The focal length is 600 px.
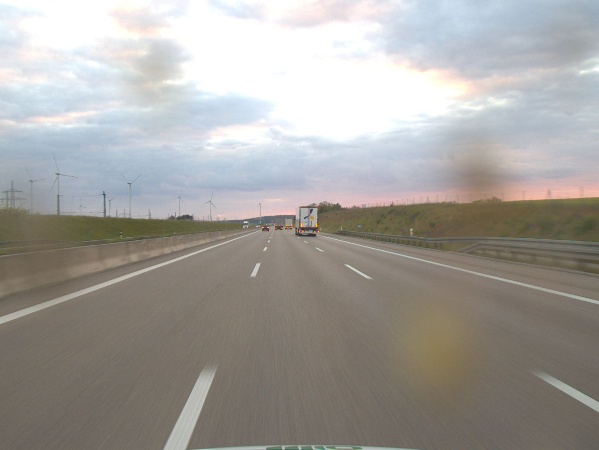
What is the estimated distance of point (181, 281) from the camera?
16346 mm

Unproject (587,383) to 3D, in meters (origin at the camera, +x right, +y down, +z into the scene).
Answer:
(2.81, 1.47, 6.00)

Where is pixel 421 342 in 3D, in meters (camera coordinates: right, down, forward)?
(1.62, 1.49, 8.08)

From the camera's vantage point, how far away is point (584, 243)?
956 inches

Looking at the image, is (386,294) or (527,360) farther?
(386,294)

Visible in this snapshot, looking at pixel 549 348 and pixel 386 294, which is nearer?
pixel 549 348

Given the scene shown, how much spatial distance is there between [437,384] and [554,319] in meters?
5.03

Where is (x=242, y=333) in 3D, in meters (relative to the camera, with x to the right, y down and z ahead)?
(-0.80, 1.45, 8.46)

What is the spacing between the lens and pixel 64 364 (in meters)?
6.52

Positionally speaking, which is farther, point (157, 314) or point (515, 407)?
point (157, 314)

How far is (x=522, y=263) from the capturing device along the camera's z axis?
991 inches

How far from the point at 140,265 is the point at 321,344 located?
1561 centimetres

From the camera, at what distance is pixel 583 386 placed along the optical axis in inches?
233

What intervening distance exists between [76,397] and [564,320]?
7.92 meters

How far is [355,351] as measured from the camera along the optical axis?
7.43m

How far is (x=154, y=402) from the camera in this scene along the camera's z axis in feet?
17.2

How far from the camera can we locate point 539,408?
5.18m

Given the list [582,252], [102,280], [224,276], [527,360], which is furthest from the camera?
[582,252]

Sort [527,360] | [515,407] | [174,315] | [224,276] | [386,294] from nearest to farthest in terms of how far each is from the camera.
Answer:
[515,407], [527,360], [174,315], [386,294], [224,276]

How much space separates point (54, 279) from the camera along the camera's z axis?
14748mm

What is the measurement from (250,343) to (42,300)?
614 centimetres

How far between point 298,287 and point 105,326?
6710 millimetres

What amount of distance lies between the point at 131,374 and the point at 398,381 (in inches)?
106
